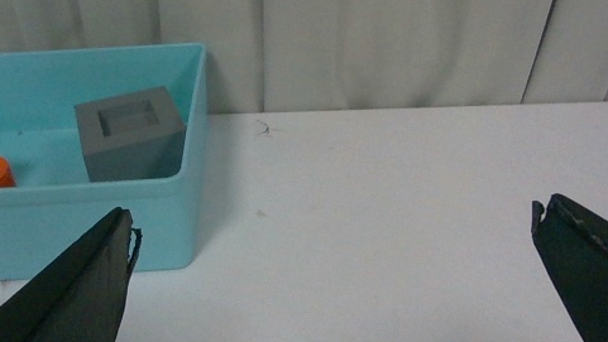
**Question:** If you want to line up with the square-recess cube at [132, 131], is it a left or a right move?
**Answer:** left

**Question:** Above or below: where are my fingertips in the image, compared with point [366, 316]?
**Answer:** above

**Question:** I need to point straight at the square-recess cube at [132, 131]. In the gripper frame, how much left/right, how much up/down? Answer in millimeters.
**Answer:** left by 136, then down by 178

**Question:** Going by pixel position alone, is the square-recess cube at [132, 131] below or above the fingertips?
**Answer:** above

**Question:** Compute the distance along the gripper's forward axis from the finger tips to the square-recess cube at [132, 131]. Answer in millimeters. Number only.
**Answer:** 295

